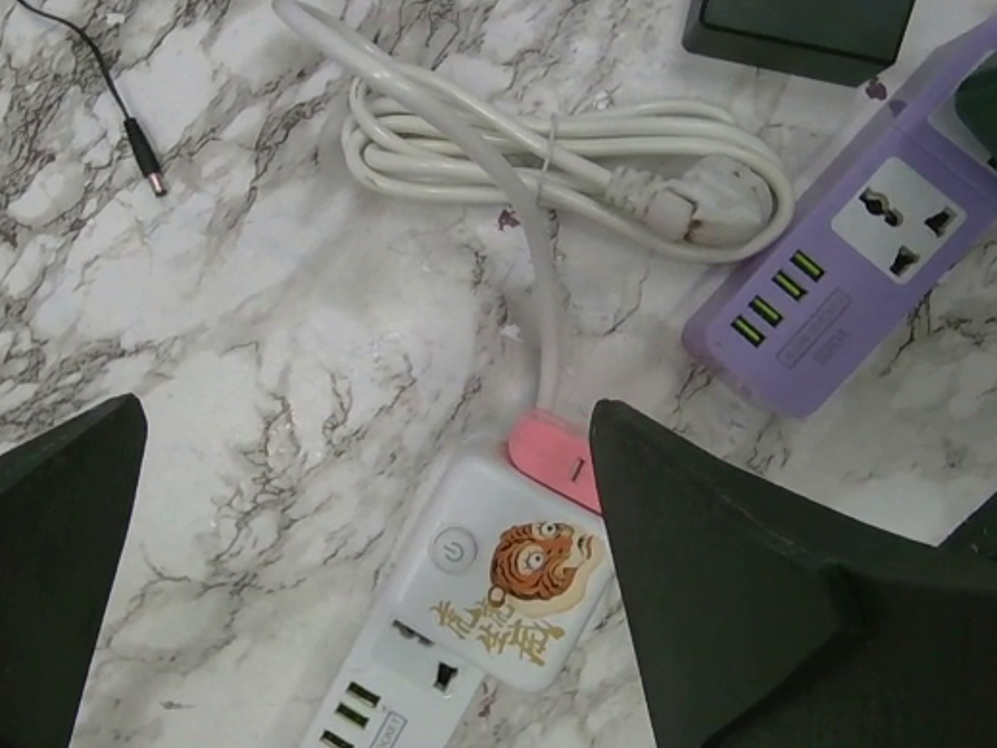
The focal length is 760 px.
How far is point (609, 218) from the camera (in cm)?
29.2
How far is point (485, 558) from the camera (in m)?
0.22
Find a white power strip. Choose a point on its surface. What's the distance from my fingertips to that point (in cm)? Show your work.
Where the fingertips would meet: at (365, 414), depth ~ 14.9 cm
White power strip: at (502, 573), depth ~ 22.1 cm
Ahead = object depth - fingertip depth = 22.1 - 14.9 = 7.2 cm
Right of the fingertips ~ 3.7 cm
Down from the fingertips ~ 5.6 cm
Straight-line distance = sqrt(ahead**2 + right**2 + down**2) = sqrt(7.2**2 + 3.7**2 + 5.6**2) = 9.8 cm
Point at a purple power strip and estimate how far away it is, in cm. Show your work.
Position in the image: (788, 327)
Edge pixels: (830, 167), (944, 271)
Apparent size = sqrt((944 - 830)**2 + (271 - 167)**2) = 154 px
Real size ~ 5.3 cm
Depth = focal length * real size / apparent size = 760 * 5.3 / 154 = 26.2 cm
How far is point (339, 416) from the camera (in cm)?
32.0
